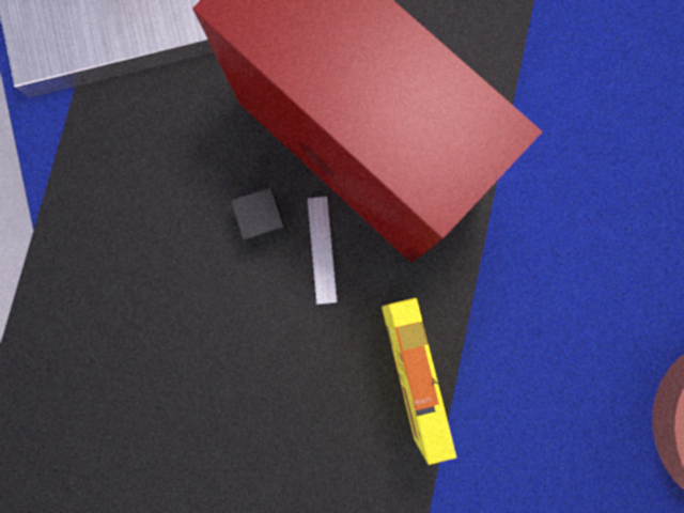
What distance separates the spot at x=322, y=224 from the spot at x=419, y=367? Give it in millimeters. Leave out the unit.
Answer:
114
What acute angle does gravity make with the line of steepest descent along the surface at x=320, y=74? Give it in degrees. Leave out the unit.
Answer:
90
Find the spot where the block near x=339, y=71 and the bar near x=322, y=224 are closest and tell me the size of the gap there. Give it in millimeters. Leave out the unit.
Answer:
6
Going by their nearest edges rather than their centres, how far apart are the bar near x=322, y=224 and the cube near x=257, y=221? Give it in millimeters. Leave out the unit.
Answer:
15
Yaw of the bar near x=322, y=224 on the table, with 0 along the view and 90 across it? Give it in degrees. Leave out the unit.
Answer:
2
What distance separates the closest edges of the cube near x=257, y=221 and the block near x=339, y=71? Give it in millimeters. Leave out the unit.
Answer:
28
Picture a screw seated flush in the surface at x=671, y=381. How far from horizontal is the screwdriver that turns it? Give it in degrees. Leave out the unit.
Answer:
0
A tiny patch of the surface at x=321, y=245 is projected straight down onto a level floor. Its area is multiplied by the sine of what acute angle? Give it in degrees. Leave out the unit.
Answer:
90
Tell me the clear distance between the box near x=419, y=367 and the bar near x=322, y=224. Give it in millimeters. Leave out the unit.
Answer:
29
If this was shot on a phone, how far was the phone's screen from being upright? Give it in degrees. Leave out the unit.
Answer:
84
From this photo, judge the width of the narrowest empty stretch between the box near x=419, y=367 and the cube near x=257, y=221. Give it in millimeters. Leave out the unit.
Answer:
76
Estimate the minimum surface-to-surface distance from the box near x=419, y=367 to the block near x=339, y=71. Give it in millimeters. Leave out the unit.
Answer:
25
